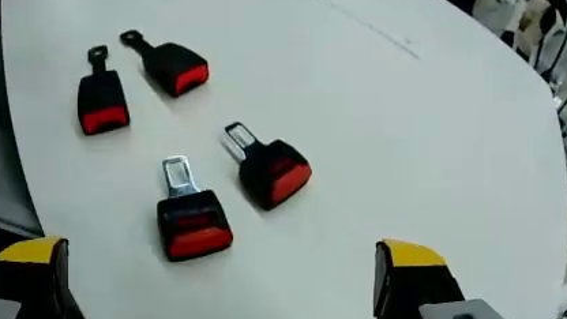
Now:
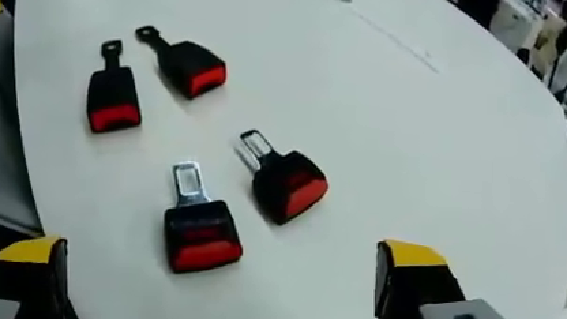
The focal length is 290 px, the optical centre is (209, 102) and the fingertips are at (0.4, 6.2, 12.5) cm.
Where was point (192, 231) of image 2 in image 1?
[184, 220]
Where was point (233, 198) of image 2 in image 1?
[221, 187]
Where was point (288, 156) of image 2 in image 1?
[271, 145]
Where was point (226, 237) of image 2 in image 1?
[217, 225]
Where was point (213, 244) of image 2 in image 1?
[205, 232]
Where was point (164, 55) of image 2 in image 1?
[148, 57]
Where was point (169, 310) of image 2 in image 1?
[166, 297]
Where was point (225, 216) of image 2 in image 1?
[214, 204]
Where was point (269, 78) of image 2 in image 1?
[251, 73]
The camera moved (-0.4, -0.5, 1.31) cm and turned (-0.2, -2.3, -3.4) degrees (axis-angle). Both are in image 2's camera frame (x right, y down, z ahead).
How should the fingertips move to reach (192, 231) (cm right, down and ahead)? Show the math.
In image 1: (184, 220)
Lens distortion: too large to triangulate
Depth ~ 18.5 cm
Right of the camera ~ -1.2 cm
Down from the camera ~ 8.8 cm
Offset = (right, down, depth) - fingertips = (-1.2, 8.8, 18.5) - (0.4, 6.2, 12.5) = (-1.6, 2.6, 6.0) cm
If I closed now, would that point be between the fingertips? no
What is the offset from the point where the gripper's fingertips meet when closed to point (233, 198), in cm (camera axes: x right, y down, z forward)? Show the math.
In image 1: (221, 187)
Lens distortion: too large to triangulate
Depth ~ 23.4 cm
Right of the camera ~ 2.0 cm
Down from the camera ~ 8.0 cm
Offset = (right, down, depth) - fingertips = (2.0, 8.0, 23.4) - (0.4, 6.2, 12.5) = (1.6, 1.8, 10.9) cm
If I closed now, would that point be between the fingertips? no
